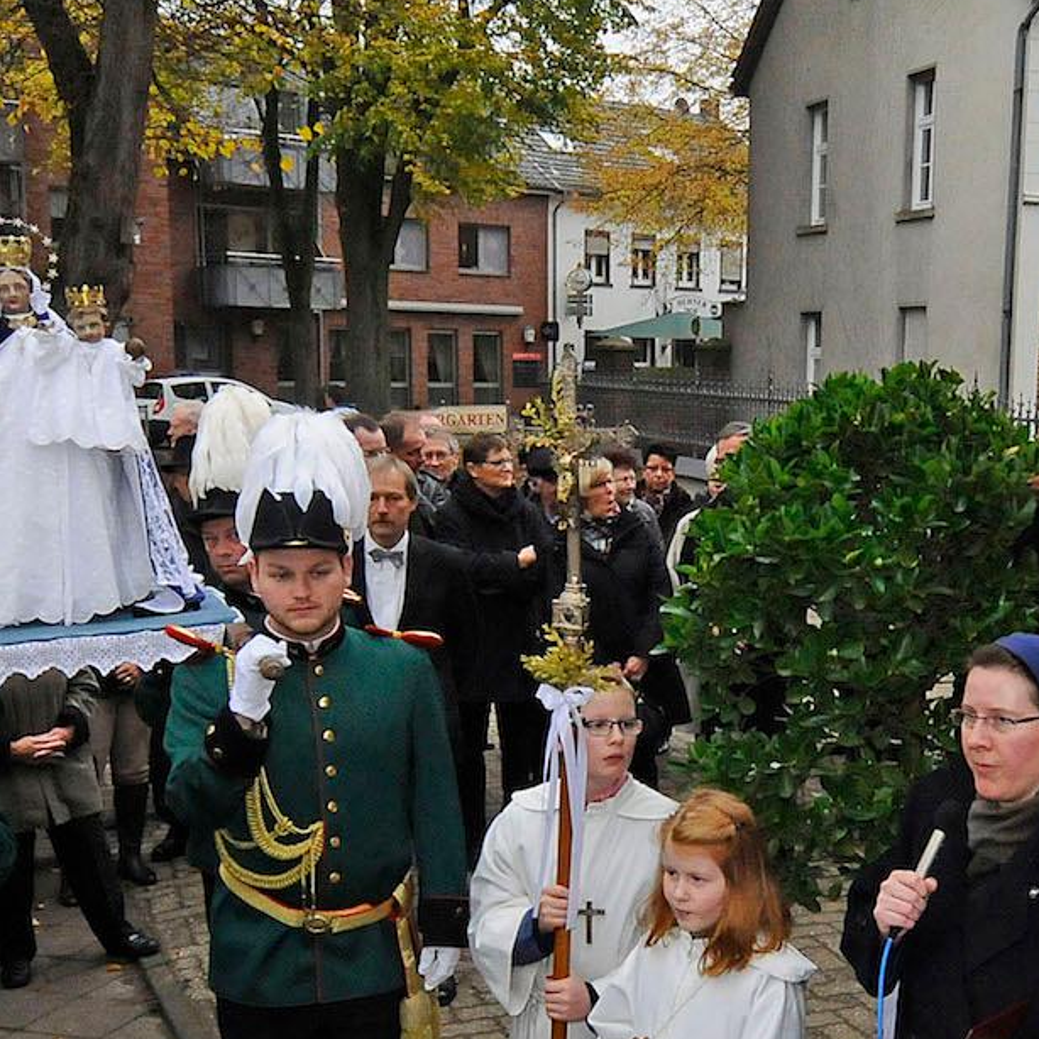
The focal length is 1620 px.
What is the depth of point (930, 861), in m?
3.461
